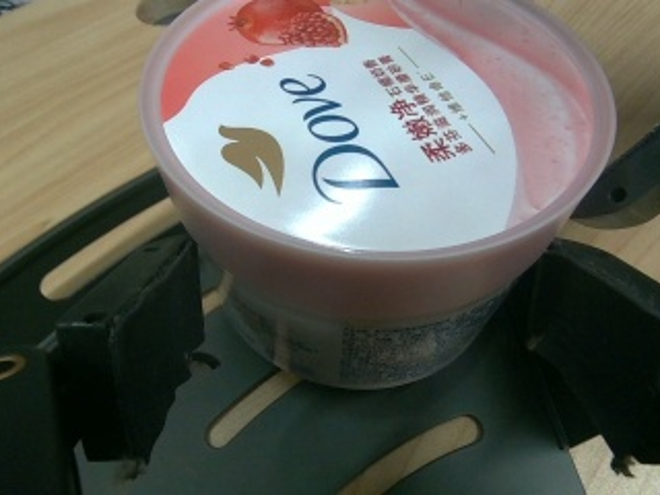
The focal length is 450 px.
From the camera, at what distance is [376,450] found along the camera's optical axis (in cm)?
13.1

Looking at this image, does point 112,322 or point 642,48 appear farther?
point 642,48

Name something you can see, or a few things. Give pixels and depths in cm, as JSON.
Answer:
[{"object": "dark plate", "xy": [353, 442], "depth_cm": 13.2}]

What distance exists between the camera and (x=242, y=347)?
5.93 inches

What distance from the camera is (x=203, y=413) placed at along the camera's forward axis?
140 millimetres

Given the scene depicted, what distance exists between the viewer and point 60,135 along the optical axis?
22.0 cm

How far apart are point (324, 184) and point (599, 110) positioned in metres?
0.052

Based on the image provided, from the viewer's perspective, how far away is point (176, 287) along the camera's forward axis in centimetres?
8.3

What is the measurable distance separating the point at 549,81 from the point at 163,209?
0.143 meters

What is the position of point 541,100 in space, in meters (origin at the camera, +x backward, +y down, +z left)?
(-0.082, -0.027, -0.039)

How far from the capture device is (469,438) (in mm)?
131

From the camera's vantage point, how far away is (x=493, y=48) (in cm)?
8.9

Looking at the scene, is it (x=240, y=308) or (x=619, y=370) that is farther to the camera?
(x=240, y=308)

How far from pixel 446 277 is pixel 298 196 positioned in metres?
0.026

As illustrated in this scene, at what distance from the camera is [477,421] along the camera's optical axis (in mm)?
134

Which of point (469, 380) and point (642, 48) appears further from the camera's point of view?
point (642, 48)

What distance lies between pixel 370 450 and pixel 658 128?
108 mm

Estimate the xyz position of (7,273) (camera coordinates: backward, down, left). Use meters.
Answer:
(-0.128, 0.007, 0.094)
